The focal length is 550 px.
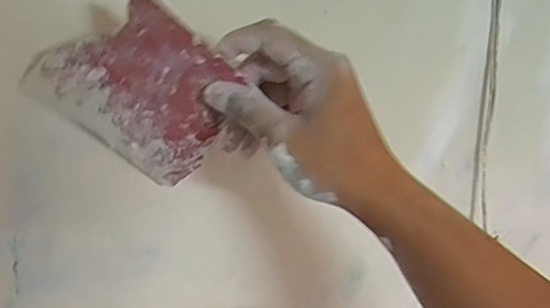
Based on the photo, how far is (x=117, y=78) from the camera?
0.35 metres

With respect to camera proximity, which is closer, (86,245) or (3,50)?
(3,50)

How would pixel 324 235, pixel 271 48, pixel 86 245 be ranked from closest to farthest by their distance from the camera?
pixel 271 48, pixel 86 245, pixel 324 235

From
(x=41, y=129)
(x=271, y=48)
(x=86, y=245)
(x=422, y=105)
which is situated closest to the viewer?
(x=271, y=48)

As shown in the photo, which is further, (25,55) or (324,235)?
(324,235)

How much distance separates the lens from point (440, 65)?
1.868 feet

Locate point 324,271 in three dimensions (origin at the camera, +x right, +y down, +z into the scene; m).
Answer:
(0.051, 0.121, 0.559)

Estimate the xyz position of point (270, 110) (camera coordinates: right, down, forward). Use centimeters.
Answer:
(-0.2, -2.6, 33.3)

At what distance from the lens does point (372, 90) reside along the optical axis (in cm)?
62.3

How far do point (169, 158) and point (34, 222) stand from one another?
102 millimetres

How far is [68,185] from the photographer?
1.259ft

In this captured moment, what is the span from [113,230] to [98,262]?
28 millimetres

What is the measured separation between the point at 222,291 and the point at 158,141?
0.598 feet

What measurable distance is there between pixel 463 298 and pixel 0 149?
1.001ft

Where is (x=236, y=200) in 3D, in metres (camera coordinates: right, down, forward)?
(-0.032, 0.039, 0.461)

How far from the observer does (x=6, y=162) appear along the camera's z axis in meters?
0.36

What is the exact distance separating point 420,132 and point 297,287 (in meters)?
0.22

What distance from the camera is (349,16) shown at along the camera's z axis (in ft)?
2.00

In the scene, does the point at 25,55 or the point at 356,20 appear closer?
the point at 25,55

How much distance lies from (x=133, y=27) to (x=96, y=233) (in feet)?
0.54

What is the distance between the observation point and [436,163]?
0.61 metres

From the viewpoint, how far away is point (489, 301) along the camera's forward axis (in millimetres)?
326

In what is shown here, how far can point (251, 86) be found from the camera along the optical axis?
353 millimetres
